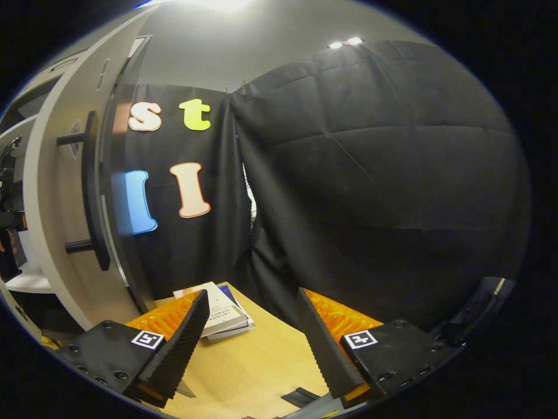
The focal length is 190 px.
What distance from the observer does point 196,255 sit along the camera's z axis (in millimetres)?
843

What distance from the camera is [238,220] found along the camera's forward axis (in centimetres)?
100.4

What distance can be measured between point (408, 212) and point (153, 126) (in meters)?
1.14

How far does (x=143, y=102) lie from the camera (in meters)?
0.63

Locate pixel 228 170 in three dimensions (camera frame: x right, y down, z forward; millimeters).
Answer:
(-276, -247, 981)

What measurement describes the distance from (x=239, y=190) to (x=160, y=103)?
750mm

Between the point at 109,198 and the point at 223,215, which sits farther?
the point at 223,215

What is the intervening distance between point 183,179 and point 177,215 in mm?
204

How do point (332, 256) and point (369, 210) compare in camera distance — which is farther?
point (332, 256)

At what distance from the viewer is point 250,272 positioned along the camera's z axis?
1.06 meters

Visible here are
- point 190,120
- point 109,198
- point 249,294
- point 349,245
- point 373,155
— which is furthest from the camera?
point 249,294

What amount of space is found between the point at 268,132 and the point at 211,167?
376 millimetres

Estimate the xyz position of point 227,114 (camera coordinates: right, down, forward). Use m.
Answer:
(-0.299, -0.674, 0.983)

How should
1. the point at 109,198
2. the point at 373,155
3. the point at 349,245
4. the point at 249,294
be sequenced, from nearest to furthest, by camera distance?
the point at 109,198, the point at 373,155, the point at 349,245, the point at 249,294

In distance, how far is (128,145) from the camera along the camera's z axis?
1.980 feet

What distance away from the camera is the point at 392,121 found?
418 mm

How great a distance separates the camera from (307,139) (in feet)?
2.13

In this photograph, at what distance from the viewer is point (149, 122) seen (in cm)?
67.1

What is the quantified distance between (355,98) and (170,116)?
89.4cm

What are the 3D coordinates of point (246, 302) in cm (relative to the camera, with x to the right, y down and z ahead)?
(-12.2, 43.5, 66.7)

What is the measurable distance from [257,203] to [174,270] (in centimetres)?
59.0

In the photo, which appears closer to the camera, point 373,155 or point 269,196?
point 373,155

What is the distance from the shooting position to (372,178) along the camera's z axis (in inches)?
20.10
